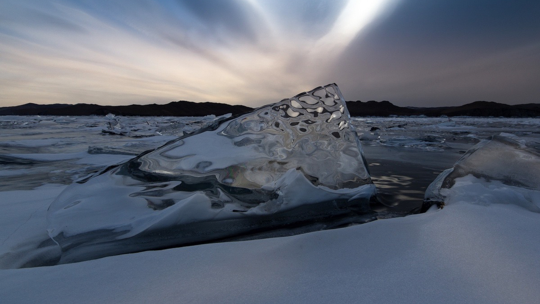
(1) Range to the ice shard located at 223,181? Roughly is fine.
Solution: roughly 102 centimetres
